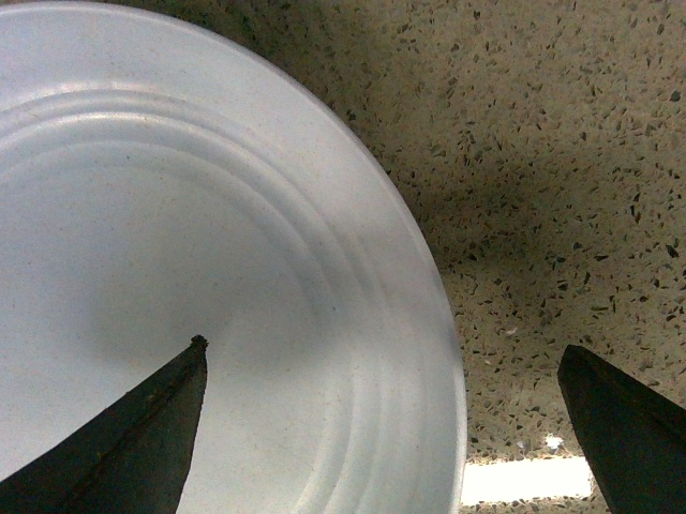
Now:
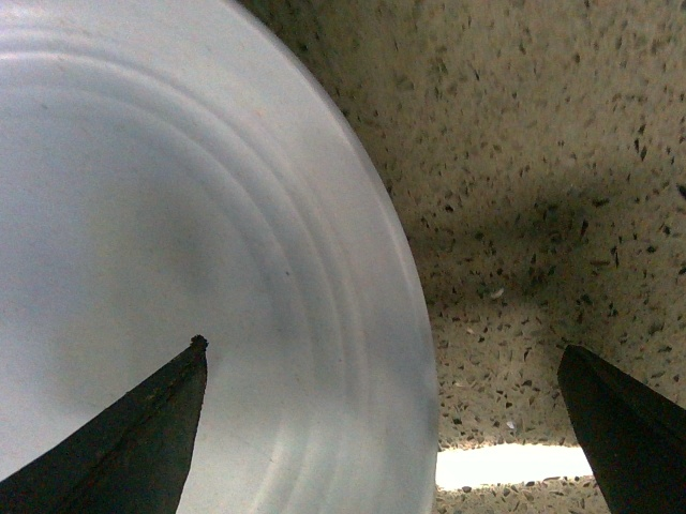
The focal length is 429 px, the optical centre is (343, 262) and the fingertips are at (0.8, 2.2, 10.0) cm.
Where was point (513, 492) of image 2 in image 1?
[521, 503]
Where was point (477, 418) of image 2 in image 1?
[491, 437]
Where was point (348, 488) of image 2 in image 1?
[383, 492]
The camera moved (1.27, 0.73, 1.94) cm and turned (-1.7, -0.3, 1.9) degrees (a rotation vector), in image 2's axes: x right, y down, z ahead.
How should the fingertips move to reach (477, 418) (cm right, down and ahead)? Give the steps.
Same point in image 1: (491, 437)
Lens distortion: small, but the point shifts too little to triangulate reliably
Estimated depth ≈ 11.3 cm
Right of the camera = (x - centre x) * depth / focal length = (477 - 343) * 11.3 / 429 = 3.5 cm
Down from the camera = (y - centre y) * depth / focal length = (418 - 262) * 11.3 / 429 = 4.1 cm
From the fingertips = (right, down, depth) - fingertips = (3.5, 4.1, 11.3) - (0.8, 2.2, 10.0) = (2.7, 1.9, 1.3) cm
If I closed now, would that point be between the fingertips? no
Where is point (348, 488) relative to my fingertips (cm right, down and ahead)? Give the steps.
Same point in image 1: (383, 492)
Lens distortion: small
Without the rotation = (383, 492) rotated by (1.7, 0.3, -1.9) degrees = (392, 475)
Parallax in x = 392 - 348 = 44 px
Pixels from centre = 392 - 343 = 49 px
Depth = (focal length * move right - pixels from centre * move ahead) / parallax = (429 * 1.27 - 49 * 1.94) / 44 = (544.83 - 95.06) / 44 = 449.77 / 44 = 10.2 cm
Right of the camera = (x - centre x) * depth / focal length = (348 - 343) * 10.2 / 429 = 0.1 cm
Down from the camera = (y - centre y) * depth / focal length = (488 - 262) * 10.2 / 429 = 5.4 cm
From the fingertips = (right, down, depth) - fingertips = (0.1, 5.4, 10.2) - (0.8, 2.2, 10.0) = (-0.7, 3.2, 0.2) cm
If I closed now, would that point be between the fingertips? no
